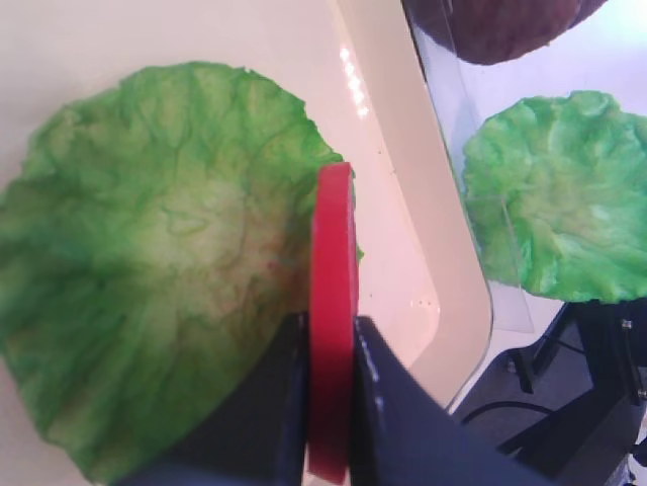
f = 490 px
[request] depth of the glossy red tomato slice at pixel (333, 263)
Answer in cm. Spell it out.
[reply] ten centimetres
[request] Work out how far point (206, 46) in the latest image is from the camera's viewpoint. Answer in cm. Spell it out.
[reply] seventeen centimetres
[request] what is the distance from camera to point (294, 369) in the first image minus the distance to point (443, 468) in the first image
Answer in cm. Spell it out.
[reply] three centimetres
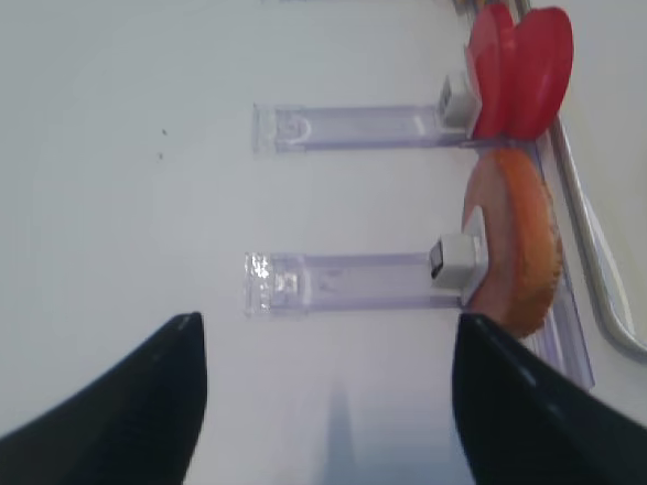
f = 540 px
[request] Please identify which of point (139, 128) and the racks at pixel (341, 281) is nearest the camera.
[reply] the racks at pixel (341, 281)
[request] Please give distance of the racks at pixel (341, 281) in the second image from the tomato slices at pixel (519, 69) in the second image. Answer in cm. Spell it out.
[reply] sixteen centimetres
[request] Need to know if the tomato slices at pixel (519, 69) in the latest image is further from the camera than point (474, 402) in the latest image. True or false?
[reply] true
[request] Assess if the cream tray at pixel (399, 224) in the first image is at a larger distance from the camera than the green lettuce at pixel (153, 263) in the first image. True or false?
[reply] true
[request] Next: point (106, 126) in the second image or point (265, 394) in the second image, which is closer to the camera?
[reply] point (265, 394) in the second image
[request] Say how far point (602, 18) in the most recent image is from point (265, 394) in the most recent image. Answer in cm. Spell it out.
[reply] thirty-five centimetres
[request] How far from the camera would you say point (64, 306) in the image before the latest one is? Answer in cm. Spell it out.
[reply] twelve centimetres
